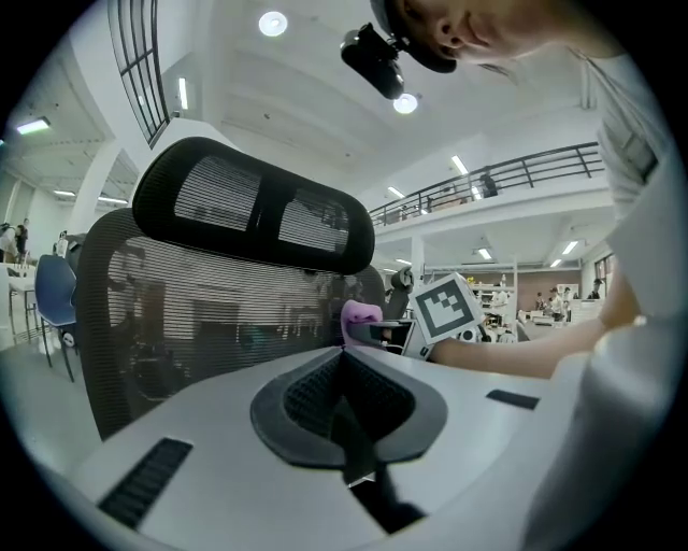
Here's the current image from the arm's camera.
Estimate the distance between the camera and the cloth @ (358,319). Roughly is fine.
25 cm.

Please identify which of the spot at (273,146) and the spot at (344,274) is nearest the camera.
That's the spot at (344,274).

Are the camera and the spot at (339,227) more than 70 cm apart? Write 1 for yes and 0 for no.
0

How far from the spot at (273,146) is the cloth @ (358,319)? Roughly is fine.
They're about 712 cm apart.

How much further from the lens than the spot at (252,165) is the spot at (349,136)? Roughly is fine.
I'd say 421 cm.

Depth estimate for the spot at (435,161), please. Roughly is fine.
The spot at (435,161) sits about 430 cm away.

